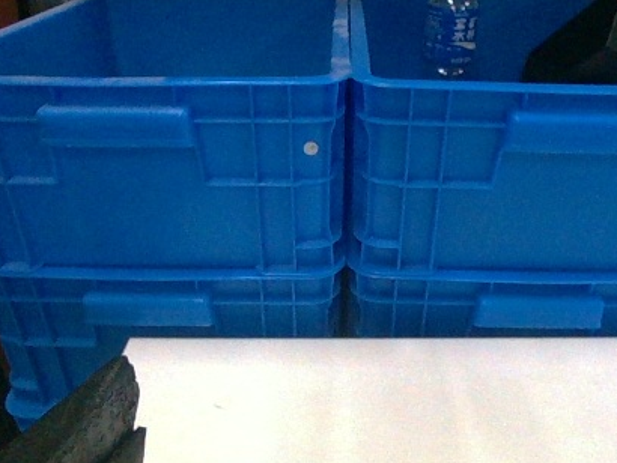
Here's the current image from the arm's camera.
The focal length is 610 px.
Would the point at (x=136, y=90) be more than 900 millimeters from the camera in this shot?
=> Nope
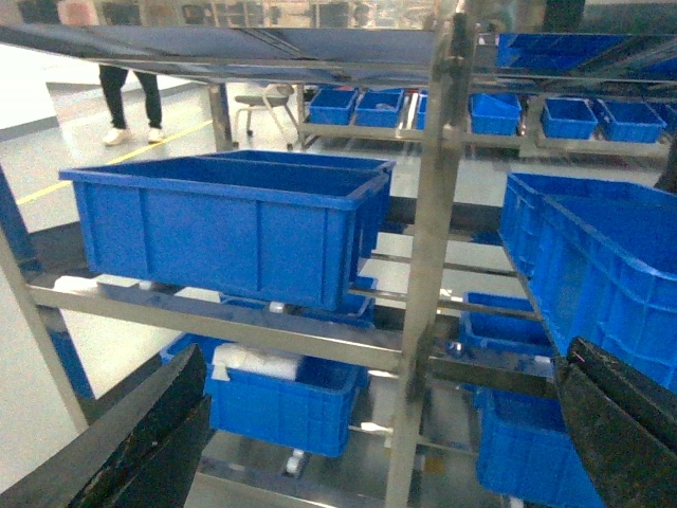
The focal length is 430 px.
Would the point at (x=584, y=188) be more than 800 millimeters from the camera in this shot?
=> Yep
